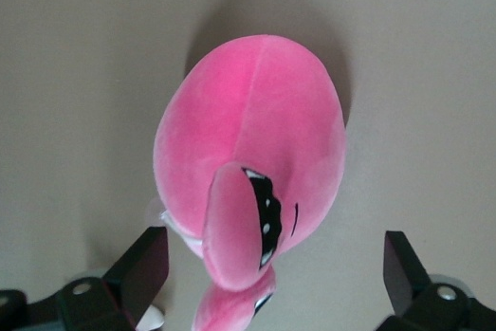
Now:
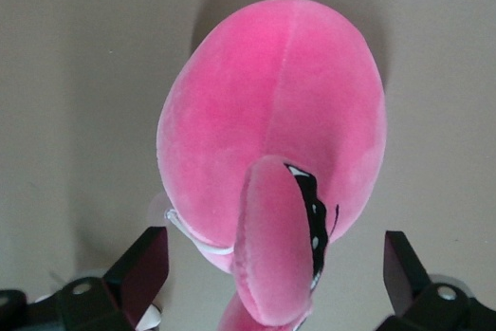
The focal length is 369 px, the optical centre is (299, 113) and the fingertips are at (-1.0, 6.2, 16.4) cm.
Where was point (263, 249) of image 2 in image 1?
[219, 228]
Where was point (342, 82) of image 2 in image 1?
[300, 103]
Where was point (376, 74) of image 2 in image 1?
[333, 96]
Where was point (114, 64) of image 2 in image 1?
[120, 91]
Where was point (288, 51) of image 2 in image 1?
[255, 80]
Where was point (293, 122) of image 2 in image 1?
[257, 137]
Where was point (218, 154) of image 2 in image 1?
[198, 163]
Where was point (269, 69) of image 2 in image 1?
[239, 95]
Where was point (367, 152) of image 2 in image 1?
[321, 160]
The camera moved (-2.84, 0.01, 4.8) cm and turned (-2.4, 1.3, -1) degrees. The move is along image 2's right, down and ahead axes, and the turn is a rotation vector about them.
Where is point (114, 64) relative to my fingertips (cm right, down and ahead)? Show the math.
Same point in image 1: (120, 91)
Lens distortion: small
With the camera's turn undone = (120, 91) rotated by (2.4, -1.3, 1) degrees = (109, 72)
Disparity in y = 72 − 64 = 8 px, too small to triangulate
Depth by eye ≈ 31.5 cm
Right of the camera ≈ -16.0 cm
Down from the camera ≈ -4.2 cm
From the fingertips = (right, down, depth) − fingertips = (-16.0, -4.2, 31.5) − (-1.0, 6.2, 16.4) = (-15.0, -10.4, 15.1) cm
Between the fingers? no
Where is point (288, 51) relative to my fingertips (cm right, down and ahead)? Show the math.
Same point in image 1: (255, 80)
Lens distortion: small
With the camera's turn undone = (255, 80) rotated by (2.4, -1.3, 1) degrees = (247, 63)
Disparity in x = 247 − 288 = -41 px
Pixels from centre = 247 − 299 = -52 px
Depth = (focal length × move right − pixels from centre × move ahead) / disparity = (369 × (-2.84) − (-52) × 4.8) / (-41) = (-1047.96 − (-249.6)) / (-41) = -798.36 / (-41) = 19.5 cm
Right of the camera = (x − centre x) × depth / focal length = (288 − 299) × 19.5 / 369 = -0.6 cm
Down from the camera = (y − centre y) × depth / focal length = (51 − 113) × 19.5 / 369 = -3.3 cm
From the fingertips = (right, down, depth) − fingertips = (-0.6, -3.3, 19.5) − (-1.0, 6.2, 16.4) = (0.4, -9.5, 3.1) cm
Between the fingers? no
